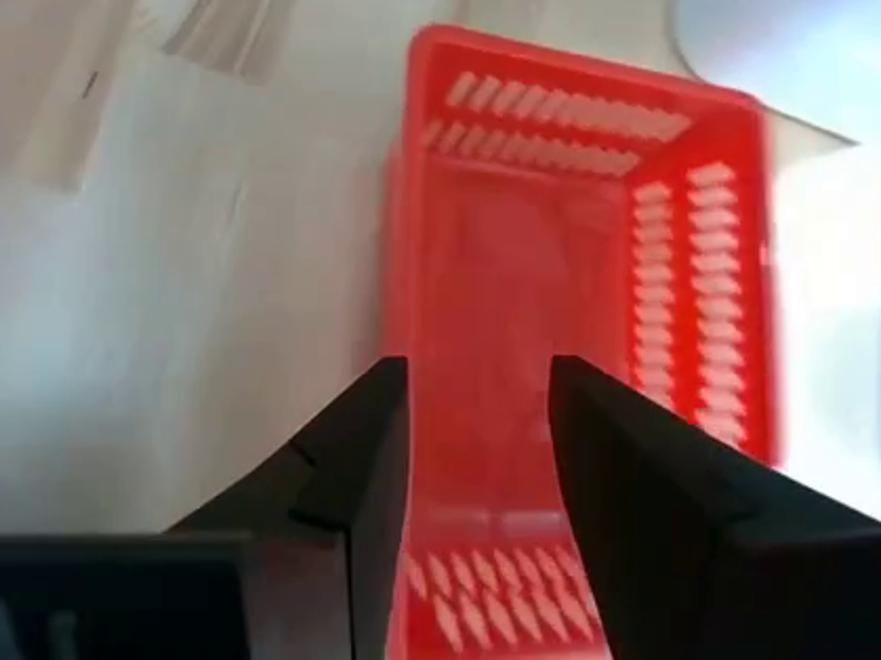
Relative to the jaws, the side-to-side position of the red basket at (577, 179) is 4 centimetres right.
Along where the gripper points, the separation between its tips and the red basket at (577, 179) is 13 centimetres.
